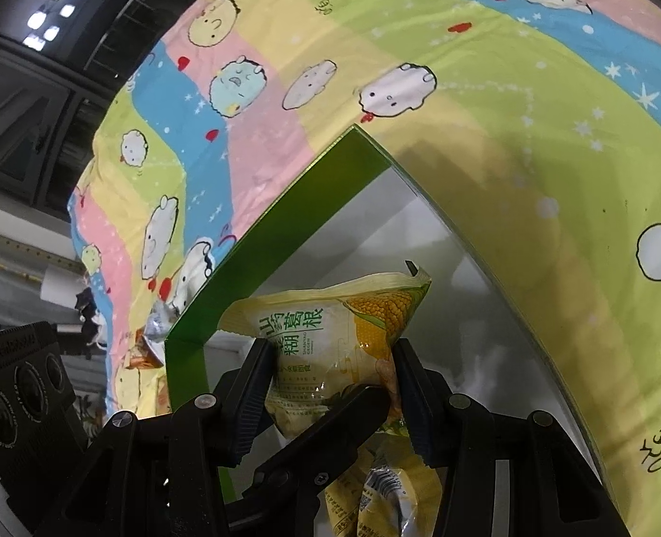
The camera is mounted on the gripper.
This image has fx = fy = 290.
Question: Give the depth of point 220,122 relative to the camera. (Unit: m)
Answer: 0.424

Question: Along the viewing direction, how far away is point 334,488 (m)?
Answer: 0.097

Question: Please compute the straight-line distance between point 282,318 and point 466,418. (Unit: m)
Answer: 0.075

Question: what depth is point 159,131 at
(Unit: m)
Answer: 0.432

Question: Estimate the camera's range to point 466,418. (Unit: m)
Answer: 0.066

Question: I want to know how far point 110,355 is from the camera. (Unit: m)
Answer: 0.498

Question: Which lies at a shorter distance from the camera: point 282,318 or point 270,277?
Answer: point 282,318

